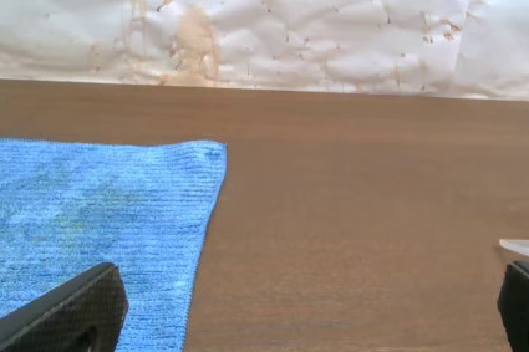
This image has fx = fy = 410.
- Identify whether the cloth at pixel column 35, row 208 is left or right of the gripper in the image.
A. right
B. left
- B.
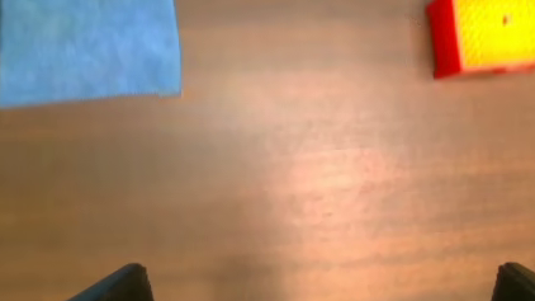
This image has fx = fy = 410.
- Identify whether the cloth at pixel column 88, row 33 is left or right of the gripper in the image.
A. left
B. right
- A.
